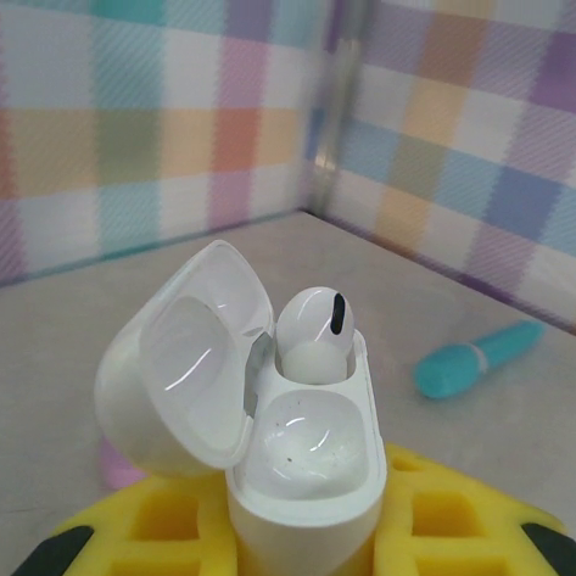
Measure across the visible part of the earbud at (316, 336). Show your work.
Physical size ≈ 1.4 cm
Endpoints: (277, 336), (352, 336)
Apparent size = 352 - 277 = 75 px
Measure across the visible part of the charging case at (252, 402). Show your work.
Physical size ≈ 4.0 cm
Endpoints: (144, 306), (378, 516)
Apparent size = √((378 - 144)² + (516 - 306)²) = 314 px
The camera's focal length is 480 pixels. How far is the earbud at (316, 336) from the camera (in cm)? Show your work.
Distance from the camera = focal length · physical size / apparent size = 480 · 1.4 / 75 = 9.0 cm
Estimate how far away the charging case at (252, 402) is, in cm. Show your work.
Distance from the camera = focal length · physical size / apparent size = 480 · 4.0 / 314 = 6.1 cm
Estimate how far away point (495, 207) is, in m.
0.72
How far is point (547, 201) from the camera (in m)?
0.67
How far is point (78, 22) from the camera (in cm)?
46.5
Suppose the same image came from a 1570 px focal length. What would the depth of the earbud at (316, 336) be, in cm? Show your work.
Distance from the camera = focal length · physical size / apparent size = 1570 · 1.4 / 75 = 29.3 cm
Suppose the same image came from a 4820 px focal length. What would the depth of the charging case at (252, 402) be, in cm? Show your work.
Distance from the camera = focal length · physical size / apparent size = 4820 · 4.0 / 314 = 61.4 cm
